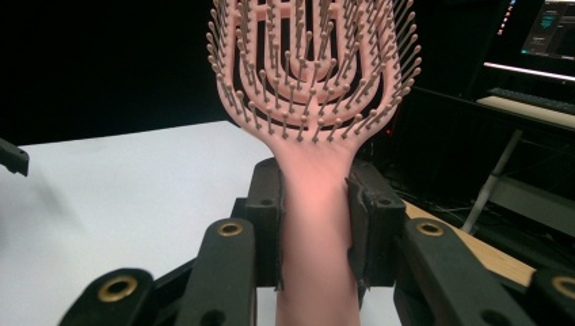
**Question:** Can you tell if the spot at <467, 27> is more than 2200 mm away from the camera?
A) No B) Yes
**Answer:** A)

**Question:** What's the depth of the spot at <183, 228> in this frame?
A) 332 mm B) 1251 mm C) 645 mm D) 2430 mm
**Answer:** A)

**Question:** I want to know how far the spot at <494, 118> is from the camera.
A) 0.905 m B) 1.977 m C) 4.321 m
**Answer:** A)

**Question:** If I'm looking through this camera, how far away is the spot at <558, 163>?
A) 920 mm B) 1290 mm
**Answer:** B)

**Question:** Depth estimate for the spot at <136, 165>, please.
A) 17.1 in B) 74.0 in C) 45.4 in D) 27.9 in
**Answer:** A)

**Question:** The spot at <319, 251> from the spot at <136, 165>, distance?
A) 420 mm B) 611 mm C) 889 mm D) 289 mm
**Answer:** A)

